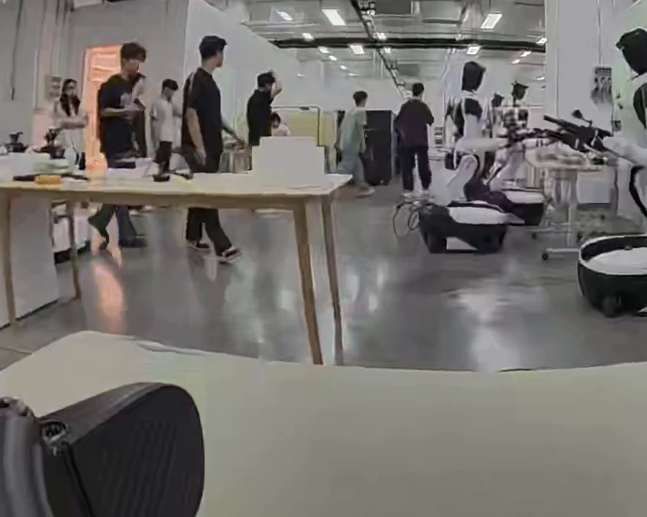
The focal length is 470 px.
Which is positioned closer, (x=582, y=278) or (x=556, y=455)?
(x=556, y=455)

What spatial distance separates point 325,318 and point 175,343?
2.660ft

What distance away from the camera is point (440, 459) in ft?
2.223

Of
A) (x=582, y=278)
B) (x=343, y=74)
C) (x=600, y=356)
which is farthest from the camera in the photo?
(x=343, y=74)

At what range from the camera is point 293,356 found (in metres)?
2.199

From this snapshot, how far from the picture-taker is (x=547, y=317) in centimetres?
227.2

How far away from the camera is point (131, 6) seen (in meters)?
6.396

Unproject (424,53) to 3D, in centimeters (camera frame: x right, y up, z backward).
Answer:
(168.2, 361.6, -767.5)

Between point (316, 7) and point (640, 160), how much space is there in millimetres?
7570

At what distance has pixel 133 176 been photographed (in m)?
2.084

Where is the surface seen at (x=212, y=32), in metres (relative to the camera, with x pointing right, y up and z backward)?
(-1.943, 3.424, -6.919)

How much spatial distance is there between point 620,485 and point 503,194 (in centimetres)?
412.1

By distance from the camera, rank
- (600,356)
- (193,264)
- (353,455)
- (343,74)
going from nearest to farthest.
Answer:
(353,455) → (600,356) → (193,264) → (343,74)

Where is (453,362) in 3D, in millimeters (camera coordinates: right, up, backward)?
(535, -462, -1976)

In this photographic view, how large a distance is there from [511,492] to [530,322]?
1865 mm

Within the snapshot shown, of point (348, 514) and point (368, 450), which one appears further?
point (368, 450)

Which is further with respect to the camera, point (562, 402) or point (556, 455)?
point (562, 402)

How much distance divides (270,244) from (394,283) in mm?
1604

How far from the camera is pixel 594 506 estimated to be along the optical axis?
0.505m

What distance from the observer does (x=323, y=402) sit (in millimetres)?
880

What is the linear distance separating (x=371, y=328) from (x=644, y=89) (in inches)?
72.84

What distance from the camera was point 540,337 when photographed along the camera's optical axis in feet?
6.795

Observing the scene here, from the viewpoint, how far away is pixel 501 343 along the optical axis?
208.1 centimetres
